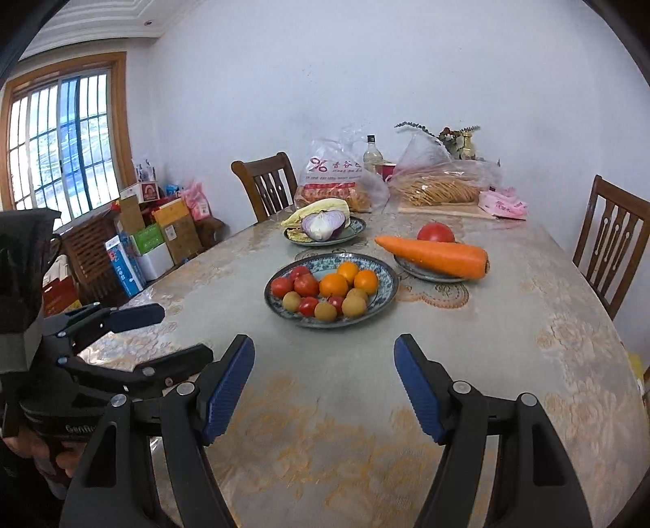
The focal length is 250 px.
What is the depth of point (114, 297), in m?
1.32
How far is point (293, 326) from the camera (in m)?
0.29
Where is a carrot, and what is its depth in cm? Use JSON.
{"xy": [463, 261], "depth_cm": 28.1}
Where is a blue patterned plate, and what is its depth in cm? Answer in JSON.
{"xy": [321, 265], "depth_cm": 39.8}
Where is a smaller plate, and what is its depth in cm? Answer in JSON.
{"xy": [411, 268], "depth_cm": 36.1}
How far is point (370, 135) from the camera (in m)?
0.84
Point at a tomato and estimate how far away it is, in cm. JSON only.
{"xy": [434, 232], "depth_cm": 36.3}
